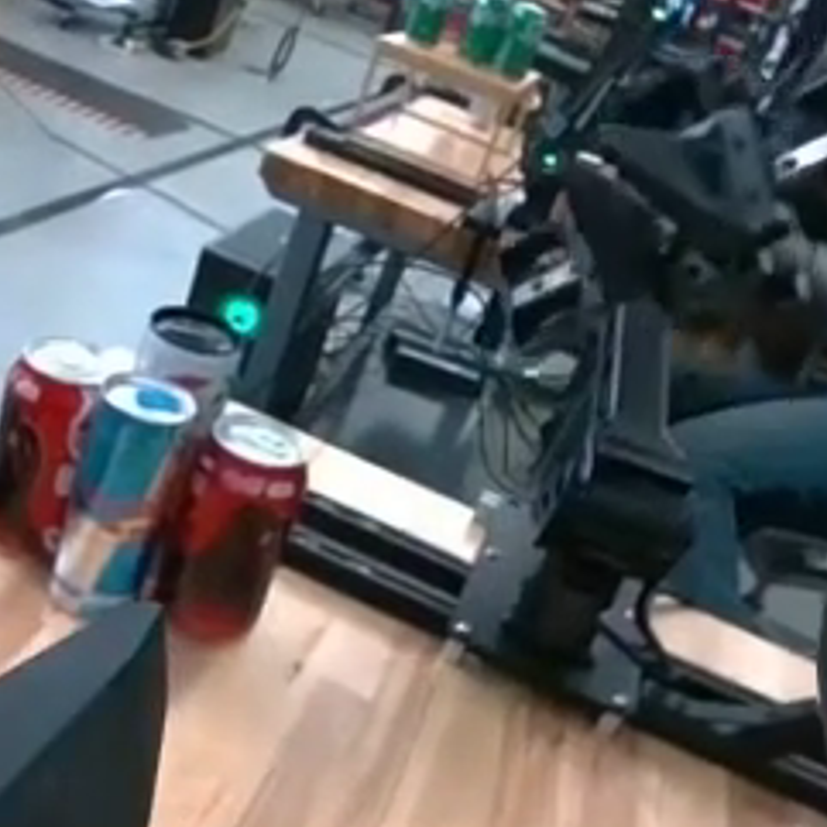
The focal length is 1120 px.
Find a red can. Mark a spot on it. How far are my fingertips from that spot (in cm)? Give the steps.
Where the fingertips would meet: pixel (459, 656), depth ≈ 11.0 cm
Red can: pixel (238, 506), depth ≈ 60.8 cm
Ahead = object depth - fingertip depth = 60.8 - 11.0 = 49.8 cm
Right of the fingertips ≈ -7.5 cm
Down from the fingertips ≈ 0.5 cm
Total distance = √(ahead² + right² + down²) = √(49.8² + (-7.5)² + 0.5²) = 50.4 cm
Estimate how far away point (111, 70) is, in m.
5.349
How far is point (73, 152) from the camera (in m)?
4.349
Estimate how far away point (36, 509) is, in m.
0.646
